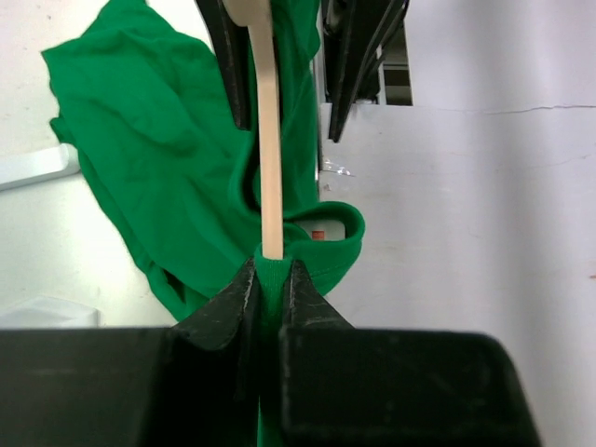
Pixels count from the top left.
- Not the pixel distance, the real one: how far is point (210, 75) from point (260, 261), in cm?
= 38.4
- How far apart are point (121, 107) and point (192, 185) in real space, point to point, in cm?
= 12.5
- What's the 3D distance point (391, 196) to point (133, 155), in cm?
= 31.0
